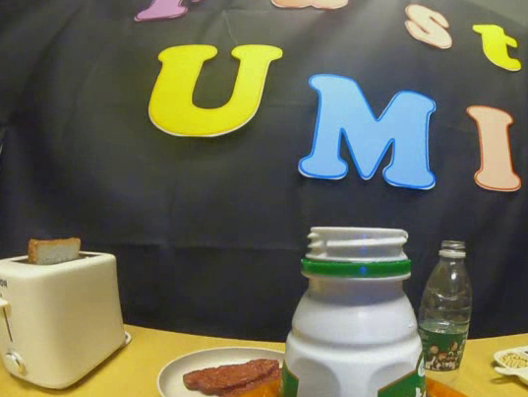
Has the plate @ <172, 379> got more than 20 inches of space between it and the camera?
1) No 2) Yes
1
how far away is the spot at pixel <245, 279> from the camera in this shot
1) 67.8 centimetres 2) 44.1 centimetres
1
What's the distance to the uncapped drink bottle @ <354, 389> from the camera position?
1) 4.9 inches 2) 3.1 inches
2
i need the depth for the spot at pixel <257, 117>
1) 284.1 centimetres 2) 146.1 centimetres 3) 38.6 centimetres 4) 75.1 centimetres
4
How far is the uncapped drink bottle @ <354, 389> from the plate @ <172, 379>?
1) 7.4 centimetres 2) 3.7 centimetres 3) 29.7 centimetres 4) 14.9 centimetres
3
